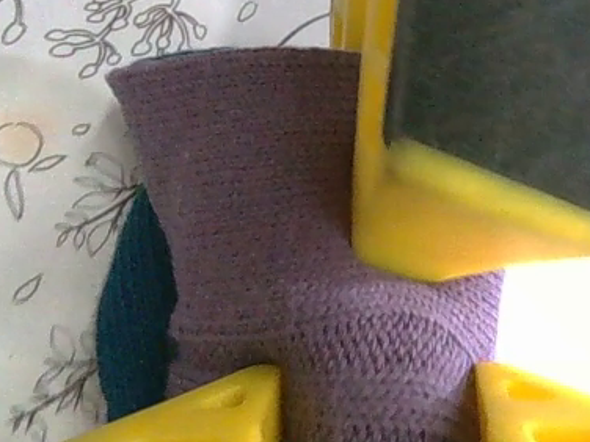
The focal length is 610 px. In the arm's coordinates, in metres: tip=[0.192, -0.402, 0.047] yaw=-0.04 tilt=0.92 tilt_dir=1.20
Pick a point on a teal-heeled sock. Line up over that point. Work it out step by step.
Teal-heeled sock: pixel (313, 204)
Going straight down, the gripper lands at: (376, 396)
Error right in the picture: about -0.014 m
Error up in the picture: about 0.025 m
Picture right, in the arm's axes = (cos(yaw), sin(yaw)) = (cos(-0.04), sin(-0.04)) = (0.999, -0.040)
Picture up, in the arm's axes = (-sin(yaw), cos(yaw)) = (0.040, 0.999)
Move = error right * picture right + error up * picture up = -0.014 * (0.999, -0.040) + 0.025 * (0.040, 0.999) = (-0.013, 0.026) m
New position = tip + move = (0.192, -0.402) + (-0.013, 0.026) = (0.179, -0.376) m
Distance to move = sqrt((-0.013)^2 + 0.026^2) = 0.029 m
Lined up before moving (within 0.02 m)? 0.029 >= 0.02, so no
